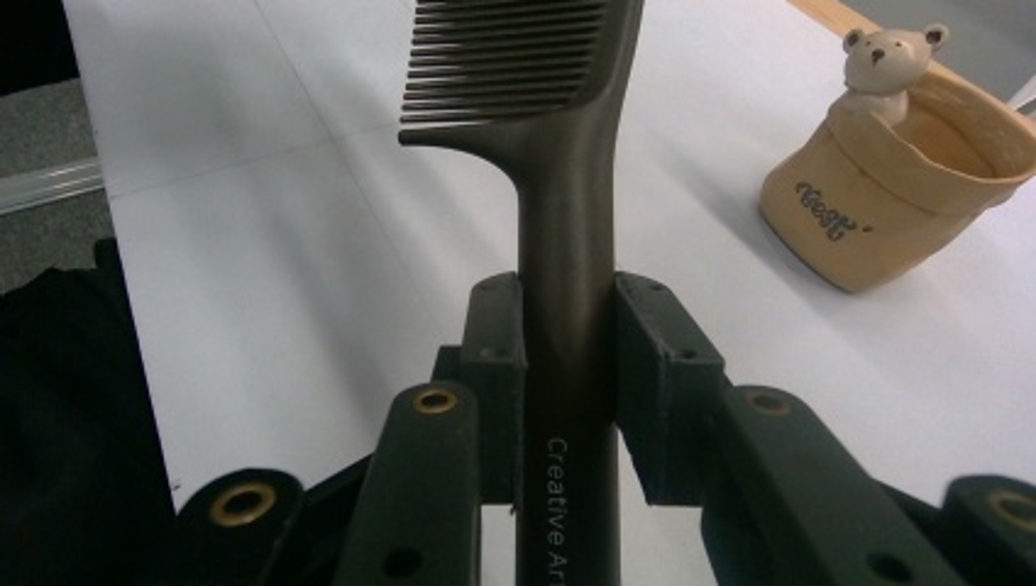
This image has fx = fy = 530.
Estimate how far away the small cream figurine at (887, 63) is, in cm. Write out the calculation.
True size: about 3.1 cm
Edges: (844, 46), (919, 76)
Size in pixels = sqrt((919 - 844)^2 + (76 - 46)^2) = 81 px
Depth = focal length * true size / size in pixels = 530 * 3.1 / 81 = 20.3 cm
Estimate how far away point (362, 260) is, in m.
0.24
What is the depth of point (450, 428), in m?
0.06
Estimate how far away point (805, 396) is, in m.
0.23
